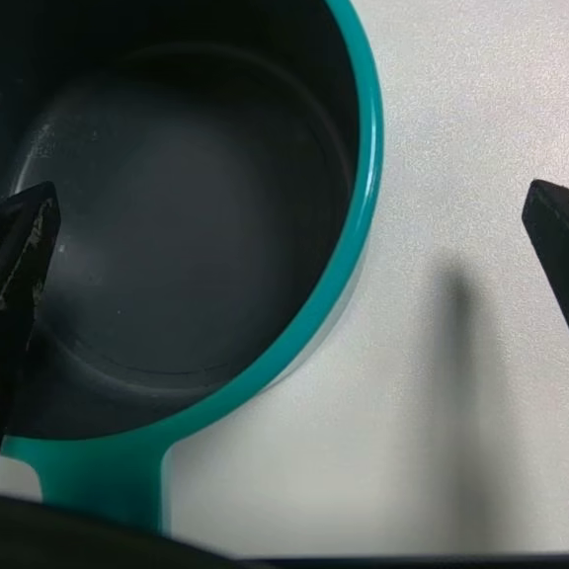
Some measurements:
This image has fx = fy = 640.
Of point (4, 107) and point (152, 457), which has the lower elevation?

Point (4, 107) is lower.

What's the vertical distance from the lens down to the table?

The camera is at 16.3 cm.

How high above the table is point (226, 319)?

It's 0.0 cm up.

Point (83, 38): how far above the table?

It's 1.7 cm up.

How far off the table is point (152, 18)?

It's 1.5 cm up.

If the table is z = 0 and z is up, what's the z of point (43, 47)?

It's 2.2 cm up.

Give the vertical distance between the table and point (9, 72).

Its height is 2.4 cm.

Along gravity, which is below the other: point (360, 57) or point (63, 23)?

Point (63, 23) is lower.

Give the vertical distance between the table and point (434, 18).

Its height is 0.0 cm.

